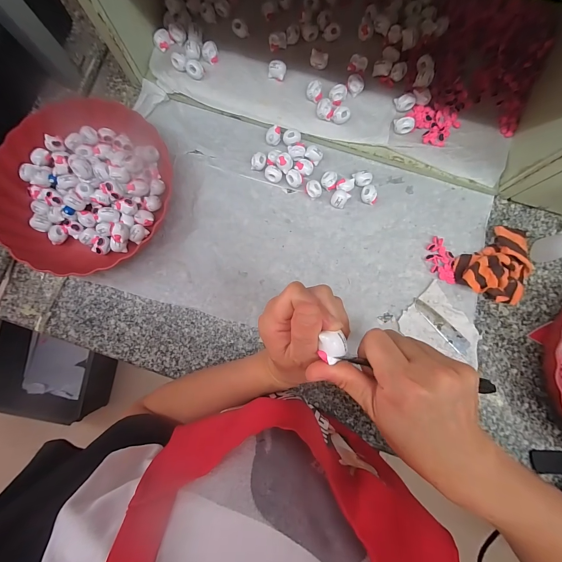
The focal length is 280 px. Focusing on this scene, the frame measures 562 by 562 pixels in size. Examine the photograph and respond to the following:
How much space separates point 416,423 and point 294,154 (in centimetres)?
36.4

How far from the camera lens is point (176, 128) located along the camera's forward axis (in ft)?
1.392

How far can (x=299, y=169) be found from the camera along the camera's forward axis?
40.1 centimetres

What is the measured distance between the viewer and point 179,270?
39.8 centimetres

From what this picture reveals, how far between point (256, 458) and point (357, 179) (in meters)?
0.363

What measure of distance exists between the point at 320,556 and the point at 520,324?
1.313 feet

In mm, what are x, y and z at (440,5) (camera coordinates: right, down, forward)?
(238, -415, 420)

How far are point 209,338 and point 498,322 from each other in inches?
16.00

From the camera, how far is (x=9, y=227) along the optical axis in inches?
14.45

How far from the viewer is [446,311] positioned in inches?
15.48

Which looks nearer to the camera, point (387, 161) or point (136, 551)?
point (136, 551)

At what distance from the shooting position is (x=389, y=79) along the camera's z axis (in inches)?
16.14

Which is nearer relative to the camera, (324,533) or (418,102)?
(324,533)

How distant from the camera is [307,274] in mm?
400

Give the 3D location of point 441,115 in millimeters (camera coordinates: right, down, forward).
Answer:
(229, -238, 403)

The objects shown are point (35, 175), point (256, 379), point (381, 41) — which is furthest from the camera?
point (381, 41)

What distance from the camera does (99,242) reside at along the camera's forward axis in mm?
384

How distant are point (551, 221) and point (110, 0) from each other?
0.657 metres

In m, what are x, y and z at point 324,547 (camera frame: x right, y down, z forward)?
(0.026, 0.159, 0.168)

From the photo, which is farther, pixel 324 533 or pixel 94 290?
pixel 94 290

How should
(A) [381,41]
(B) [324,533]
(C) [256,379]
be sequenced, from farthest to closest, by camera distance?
(A) [381,41] → (C) [256,379] → (B) [324,533]

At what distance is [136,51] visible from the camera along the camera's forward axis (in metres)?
0.389

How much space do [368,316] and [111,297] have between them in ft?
1.216
